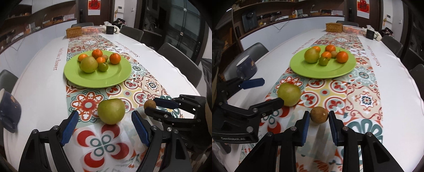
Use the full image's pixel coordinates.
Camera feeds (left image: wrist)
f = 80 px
Q: I need to know which is nearer the camera, the round green apple at 111,111 or the long table at 39,82.
A: round green apple
Q: From where this photo was taken, how far away is the large green fruit at 89,64? I need it in meters. Just the number.
A: 0.209
Q: whether the spot at pixel 111,23 is farther from the viewer than the green plate at 98,80
Write 1 for yes and 0 for no.
A: 1
Q: If I'm looking through this camera, how far away is the spot at pixel 88,117? I need it in meters. Just the number.
A: 0.156
Q: What's the depth to the spot at pixel 124,114? I need it in meters. Just the number.
A: 0.136
Q: Find the distance between the spot at pixel 104,143 and the camera. I need it in meters. Just the number.
A: 0.123
Q: What depth does the camera see the spot at pixel 137,92 at? I need it in meters. Just the number.
A: 0.204
